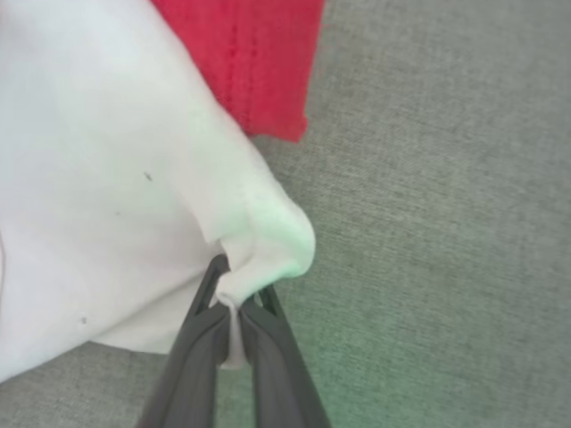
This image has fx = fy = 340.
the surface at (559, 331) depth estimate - 12.6 cm.
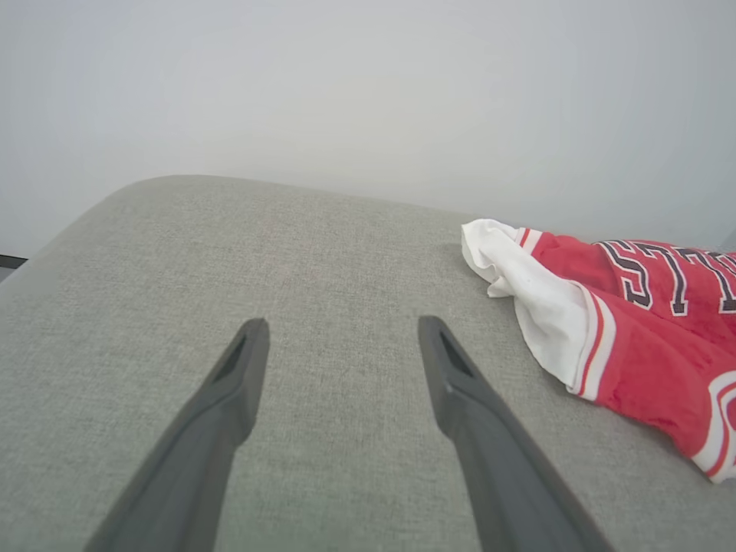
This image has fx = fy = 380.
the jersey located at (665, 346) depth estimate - 22.4 cm.
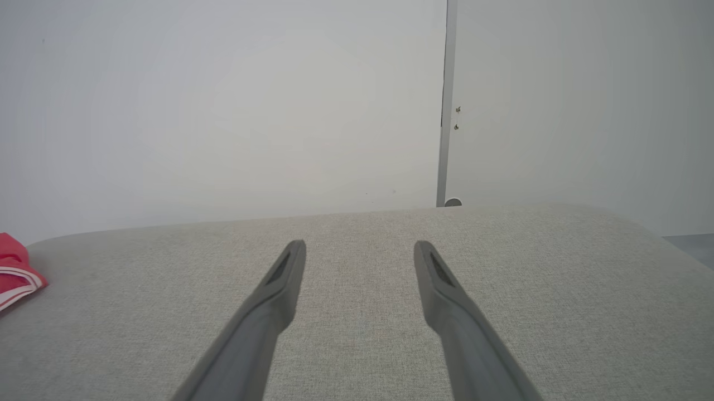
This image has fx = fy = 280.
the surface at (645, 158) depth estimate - 65.2 cm.
